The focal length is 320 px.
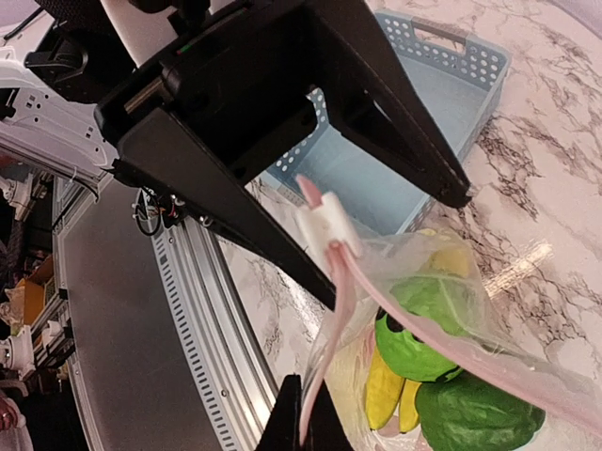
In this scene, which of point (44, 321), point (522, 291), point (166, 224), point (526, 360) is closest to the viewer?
point (526, 360)

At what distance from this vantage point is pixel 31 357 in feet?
2.311

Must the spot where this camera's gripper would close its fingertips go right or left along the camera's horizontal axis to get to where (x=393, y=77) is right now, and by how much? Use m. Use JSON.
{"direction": "right", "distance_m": 0.030}

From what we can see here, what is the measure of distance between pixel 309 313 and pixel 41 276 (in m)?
1.366

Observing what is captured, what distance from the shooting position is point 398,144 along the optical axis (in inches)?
4.55

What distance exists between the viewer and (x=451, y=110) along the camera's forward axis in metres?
0.380

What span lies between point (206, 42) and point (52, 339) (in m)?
0.914

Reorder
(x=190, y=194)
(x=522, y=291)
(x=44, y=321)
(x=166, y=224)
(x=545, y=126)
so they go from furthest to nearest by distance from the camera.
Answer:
(x=44, y=321), (x=166, y=224), (x=545, y=126), (x=522, y=291), (x=190, y=194)

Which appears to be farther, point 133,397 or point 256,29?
point 133,397

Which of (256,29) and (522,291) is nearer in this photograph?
(256,29)

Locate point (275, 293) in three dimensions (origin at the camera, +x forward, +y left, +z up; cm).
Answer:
(43.0, 2.4, -9.5)

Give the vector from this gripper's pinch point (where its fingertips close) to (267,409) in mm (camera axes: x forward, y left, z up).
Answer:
(294, 36, -199)

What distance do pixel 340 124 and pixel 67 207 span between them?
0.975m

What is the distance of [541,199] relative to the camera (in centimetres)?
30.4

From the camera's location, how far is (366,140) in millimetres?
129

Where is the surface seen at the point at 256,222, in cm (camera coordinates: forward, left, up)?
(8.7, 1.0, 0.0)

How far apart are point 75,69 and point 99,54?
0.018 metres

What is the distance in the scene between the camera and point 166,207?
0.560 meters

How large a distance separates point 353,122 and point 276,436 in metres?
0.118

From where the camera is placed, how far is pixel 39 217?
1.591 meters

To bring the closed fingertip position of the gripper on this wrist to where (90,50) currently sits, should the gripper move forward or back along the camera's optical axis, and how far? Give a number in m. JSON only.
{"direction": "forward", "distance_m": 0.056}

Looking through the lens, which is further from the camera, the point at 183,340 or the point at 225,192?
the point at 183,340

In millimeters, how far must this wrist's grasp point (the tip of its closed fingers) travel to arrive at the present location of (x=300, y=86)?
117

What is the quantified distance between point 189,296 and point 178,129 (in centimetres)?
45.7

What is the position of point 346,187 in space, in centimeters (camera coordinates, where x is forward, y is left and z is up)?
(42.1, -7.0, 4.6)

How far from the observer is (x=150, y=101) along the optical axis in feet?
0.324

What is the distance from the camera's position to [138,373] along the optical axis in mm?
510
